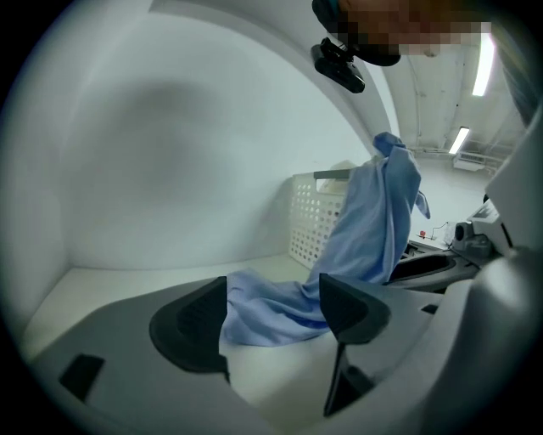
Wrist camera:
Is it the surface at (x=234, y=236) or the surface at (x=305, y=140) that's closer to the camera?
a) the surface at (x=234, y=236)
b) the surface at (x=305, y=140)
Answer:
a)
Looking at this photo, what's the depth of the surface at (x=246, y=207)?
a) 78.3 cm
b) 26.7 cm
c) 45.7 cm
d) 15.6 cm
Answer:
b)
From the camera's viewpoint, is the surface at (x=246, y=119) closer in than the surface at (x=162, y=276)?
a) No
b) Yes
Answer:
a)
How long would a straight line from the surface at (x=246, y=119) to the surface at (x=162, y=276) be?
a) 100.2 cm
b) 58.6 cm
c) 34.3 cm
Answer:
c)
